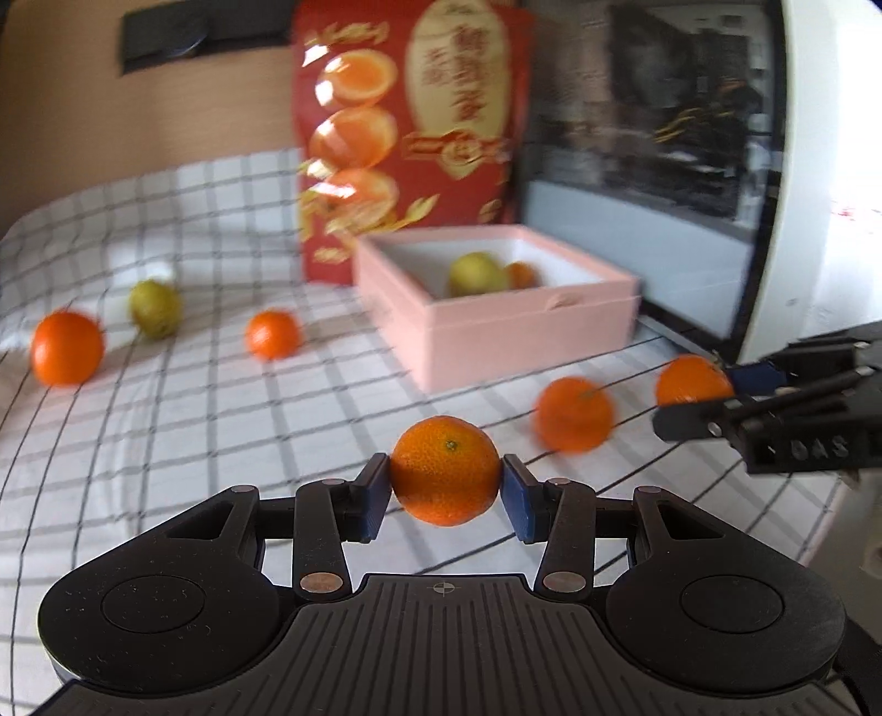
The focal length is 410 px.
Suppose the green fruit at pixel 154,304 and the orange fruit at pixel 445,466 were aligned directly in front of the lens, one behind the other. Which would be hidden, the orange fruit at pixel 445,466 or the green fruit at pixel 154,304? the green fruit
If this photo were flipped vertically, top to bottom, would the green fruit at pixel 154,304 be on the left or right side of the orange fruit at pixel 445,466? left
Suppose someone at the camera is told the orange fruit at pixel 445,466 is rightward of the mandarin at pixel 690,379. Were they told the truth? no
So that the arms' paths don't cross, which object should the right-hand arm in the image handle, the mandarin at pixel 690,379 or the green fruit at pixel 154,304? the mandarin
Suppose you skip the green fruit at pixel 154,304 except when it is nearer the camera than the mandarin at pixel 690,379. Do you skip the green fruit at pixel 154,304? yes
